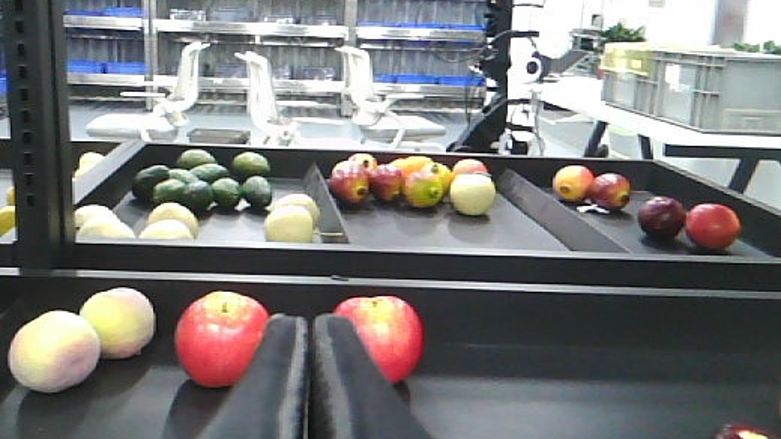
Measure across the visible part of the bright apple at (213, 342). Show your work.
Real span ≈ 9.2 cm
Opposite edges: (195, 380), (238, 294)
Span in the image = √((238 - 195)² + (380 - 294)²) = 96 px
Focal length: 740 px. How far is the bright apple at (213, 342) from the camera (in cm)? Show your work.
Distance from the camera = focal length × real span / span in the image = 740 × 9.2 / 96 = 70.9 cm
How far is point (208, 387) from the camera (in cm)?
74.1
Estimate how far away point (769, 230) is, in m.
1.215
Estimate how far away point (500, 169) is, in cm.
160.9
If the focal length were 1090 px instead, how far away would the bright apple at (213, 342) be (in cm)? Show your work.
Distance from the camera = focal length × real span / span in the image = 1090 × 9.2 / 96 = 104.5 cm
